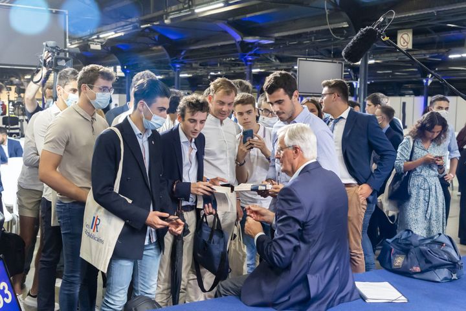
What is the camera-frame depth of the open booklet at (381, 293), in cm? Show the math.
Opposite edges: (355, 282), (407, 301)
True size across the line of sight ≈ 30.9 cm
Size in the image = √((407 − 355)² + (301 − 282)²) = 55 px
Focal length ≈ 470 px
Distance from the camera = focal length × true size ÷ size in the image = 470 × 30.9 ÷ 55 = 264.1 cm
